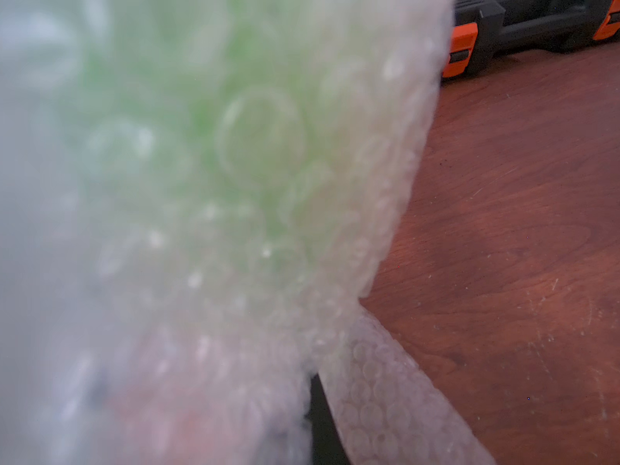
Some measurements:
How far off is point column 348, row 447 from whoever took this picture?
7.9 cm
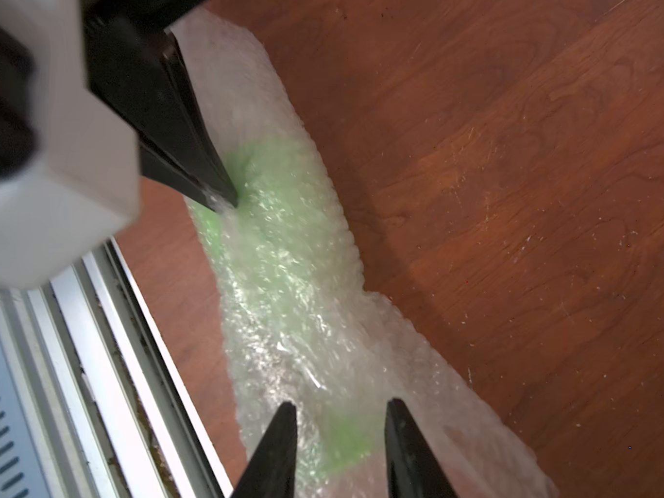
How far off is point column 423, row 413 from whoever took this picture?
17.9 cm
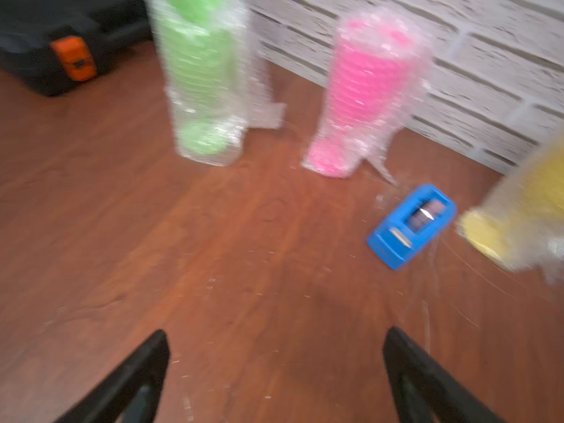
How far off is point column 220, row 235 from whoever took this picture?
28.6 cm
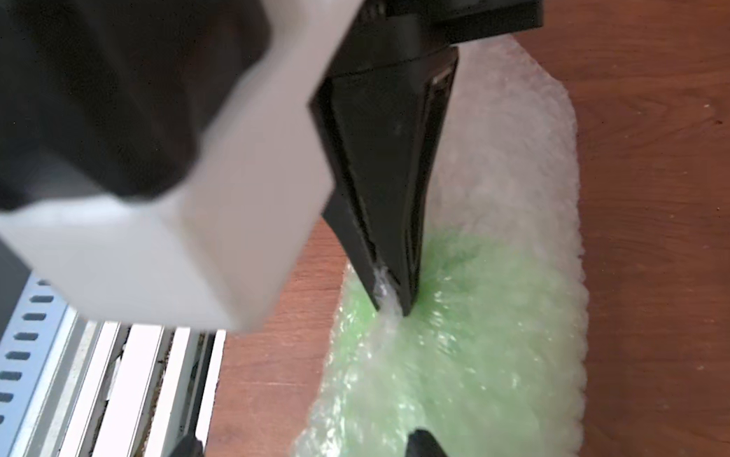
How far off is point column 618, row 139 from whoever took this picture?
26.4 cm
